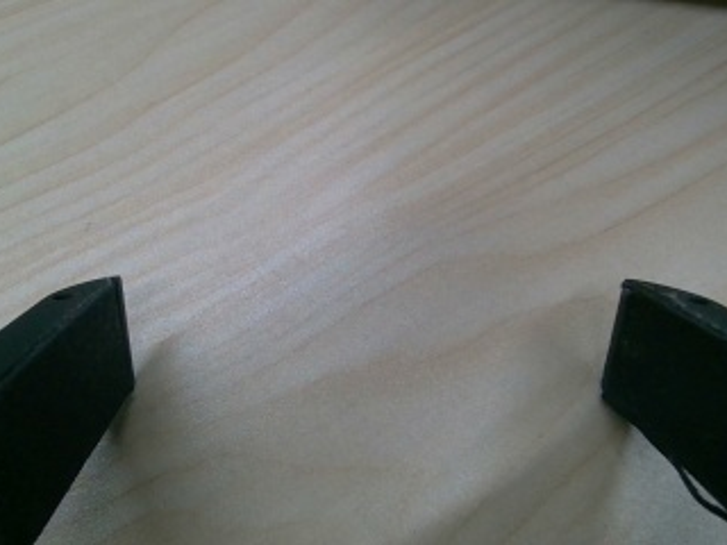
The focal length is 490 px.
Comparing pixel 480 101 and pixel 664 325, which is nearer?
pixel 664 325

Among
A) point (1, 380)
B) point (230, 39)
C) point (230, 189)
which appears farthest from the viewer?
point (230, 39)

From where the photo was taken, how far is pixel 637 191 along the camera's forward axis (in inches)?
4.71

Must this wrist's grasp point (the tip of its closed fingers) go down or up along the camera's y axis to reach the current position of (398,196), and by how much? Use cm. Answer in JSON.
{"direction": "up", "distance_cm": 2.4}

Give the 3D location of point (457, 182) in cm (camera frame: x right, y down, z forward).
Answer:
(2.2, -2.1, 11.7)

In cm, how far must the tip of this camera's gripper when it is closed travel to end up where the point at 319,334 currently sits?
1.7

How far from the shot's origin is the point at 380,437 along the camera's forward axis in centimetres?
9.2

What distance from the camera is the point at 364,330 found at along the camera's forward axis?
101 millimetres

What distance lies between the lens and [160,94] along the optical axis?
0.423ft

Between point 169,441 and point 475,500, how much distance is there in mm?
57

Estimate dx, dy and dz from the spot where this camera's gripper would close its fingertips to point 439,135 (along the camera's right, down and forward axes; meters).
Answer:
(0.018, -0.040, 0.011)

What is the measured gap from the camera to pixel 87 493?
0.279 ft

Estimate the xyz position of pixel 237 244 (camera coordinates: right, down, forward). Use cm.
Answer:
(-2.9, -0.6, 11.0)

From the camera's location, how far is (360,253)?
10.8cm

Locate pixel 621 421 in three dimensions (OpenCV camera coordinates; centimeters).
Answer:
(4.8, 2.8, 9.6)

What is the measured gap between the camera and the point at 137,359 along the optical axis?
0.320 ft

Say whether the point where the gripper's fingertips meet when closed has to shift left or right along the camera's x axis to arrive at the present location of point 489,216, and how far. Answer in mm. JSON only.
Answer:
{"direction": "right", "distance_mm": 27}

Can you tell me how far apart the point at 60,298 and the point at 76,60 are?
9.6cm

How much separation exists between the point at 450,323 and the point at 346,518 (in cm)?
4.2

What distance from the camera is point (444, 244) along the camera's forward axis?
110 millimetres

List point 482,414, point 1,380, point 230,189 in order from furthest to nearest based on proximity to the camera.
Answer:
point 230,189, point 482,414, point 1,380

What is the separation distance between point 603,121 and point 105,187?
125 millimetres

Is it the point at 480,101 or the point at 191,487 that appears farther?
the point at 480,101

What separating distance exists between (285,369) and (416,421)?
0.027 m

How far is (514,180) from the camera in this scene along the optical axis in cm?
11.9

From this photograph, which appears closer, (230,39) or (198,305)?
(198,305)

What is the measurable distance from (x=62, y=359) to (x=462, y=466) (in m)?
0.068
